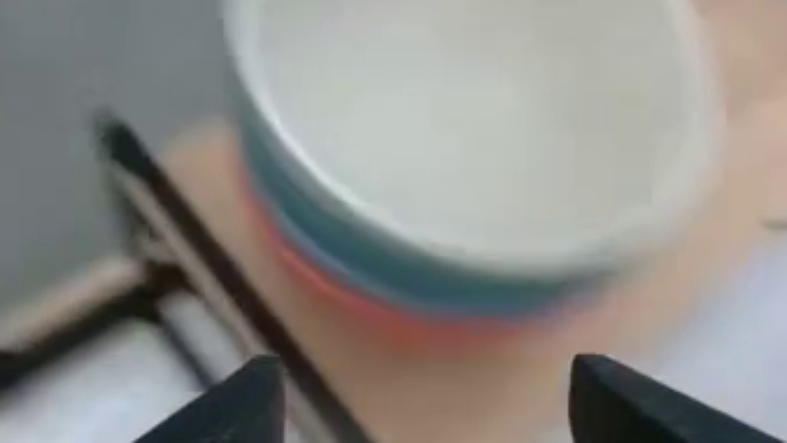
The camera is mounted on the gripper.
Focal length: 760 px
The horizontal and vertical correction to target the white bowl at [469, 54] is 3 centimeters to the right and 3 centimeters up.
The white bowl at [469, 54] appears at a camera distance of 26 centimeters.
